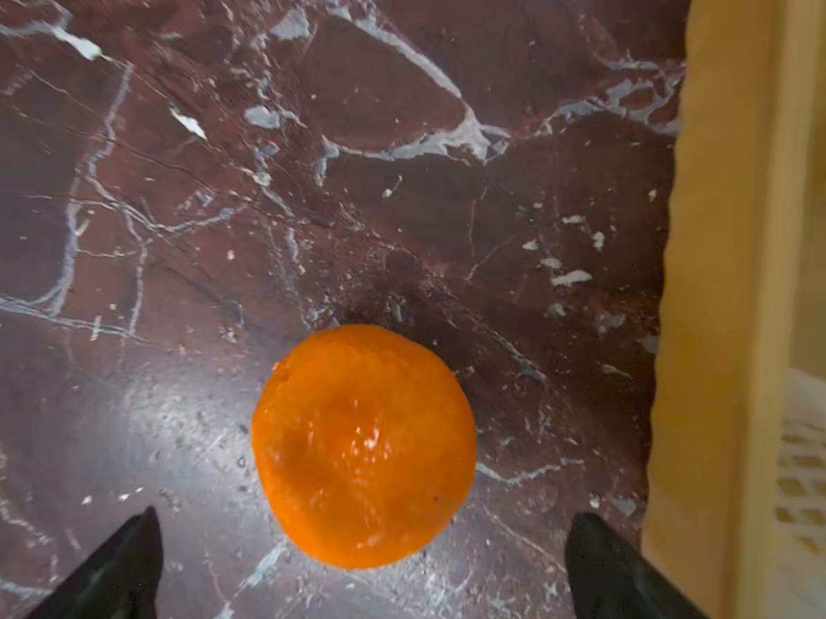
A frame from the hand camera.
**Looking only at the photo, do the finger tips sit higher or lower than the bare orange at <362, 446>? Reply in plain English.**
In the photo, the finger tips appear lower than the bare orange at <362, 446>.

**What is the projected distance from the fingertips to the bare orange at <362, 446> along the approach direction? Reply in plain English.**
The fingertips would come level with the bare orange at <362, 446> after a forward move of 2.7cm.

